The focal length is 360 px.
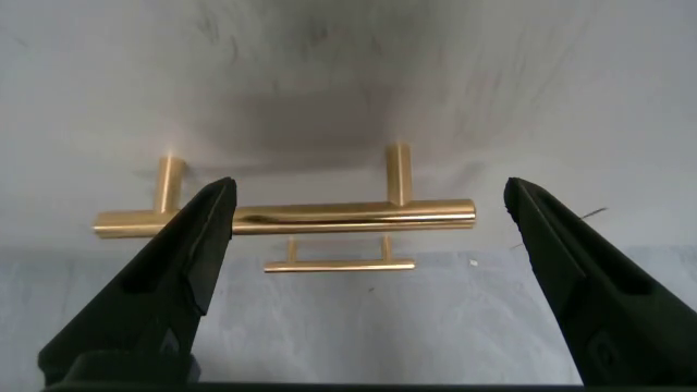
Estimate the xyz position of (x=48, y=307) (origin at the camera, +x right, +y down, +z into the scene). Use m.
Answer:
(-0.461, 0.174, 0.547)

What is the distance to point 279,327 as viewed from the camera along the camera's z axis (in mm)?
502

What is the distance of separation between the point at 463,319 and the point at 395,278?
0.105 meters

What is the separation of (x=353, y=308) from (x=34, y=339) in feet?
1.594

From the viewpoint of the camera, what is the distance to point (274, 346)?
0.495m

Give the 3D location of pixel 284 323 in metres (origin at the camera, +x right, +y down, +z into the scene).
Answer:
(-0.088, 0.182, 0.503)

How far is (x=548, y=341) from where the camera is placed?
18.29 inches

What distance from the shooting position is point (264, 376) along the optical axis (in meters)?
0.478

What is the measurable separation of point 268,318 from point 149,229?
40.5 cm

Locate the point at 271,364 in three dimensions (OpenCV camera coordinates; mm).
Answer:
(-104, 233, 489)

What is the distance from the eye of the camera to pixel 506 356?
46.3 cm

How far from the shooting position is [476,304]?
0.488m

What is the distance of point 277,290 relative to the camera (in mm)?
519

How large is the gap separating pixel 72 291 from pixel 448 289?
1.870 ft

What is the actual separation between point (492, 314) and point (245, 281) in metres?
0.351

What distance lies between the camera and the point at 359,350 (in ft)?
1.584

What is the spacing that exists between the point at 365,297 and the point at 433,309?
9.5 cm

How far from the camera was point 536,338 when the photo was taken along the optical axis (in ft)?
1.534
